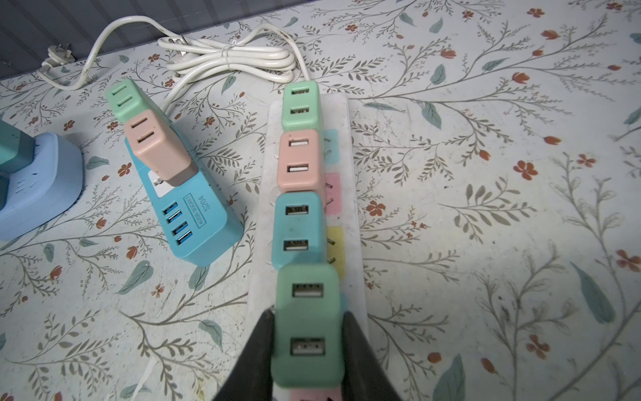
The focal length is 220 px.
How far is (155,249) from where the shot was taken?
0.687ft

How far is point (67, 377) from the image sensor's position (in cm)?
17.4

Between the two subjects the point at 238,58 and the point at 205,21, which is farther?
the point at 205,21

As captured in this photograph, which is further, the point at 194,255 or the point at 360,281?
the point at 194,255

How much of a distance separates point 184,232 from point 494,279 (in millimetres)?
233

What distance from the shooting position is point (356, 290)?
14.3 cm

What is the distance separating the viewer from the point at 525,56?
238 mm

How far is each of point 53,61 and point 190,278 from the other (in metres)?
0.482

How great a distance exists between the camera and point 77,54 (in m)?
0.412

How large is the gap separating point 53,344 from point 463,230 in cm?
34.6

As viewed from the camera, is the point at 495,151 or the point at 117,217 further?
the point at 117,217

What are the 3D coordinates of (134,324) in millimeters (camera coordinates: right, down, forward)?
(-142, 99, 183)

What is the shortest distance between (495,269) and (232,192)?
22.6 cm

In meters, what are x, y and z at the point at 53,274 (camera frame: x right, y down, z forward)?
(-0.244, 0.071, 0.214)

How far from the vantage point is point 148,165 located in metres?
0.168

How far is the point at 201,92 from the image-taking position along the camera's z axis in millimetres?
295

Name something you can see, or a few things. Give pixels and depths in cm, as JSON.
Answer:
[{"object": "green plug", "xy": [306, 312], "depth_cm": 8.3}, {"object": "white power strip", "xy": [346, 139], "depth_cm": 19.1}]

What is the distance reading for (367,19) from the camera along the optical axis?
0.307 meters
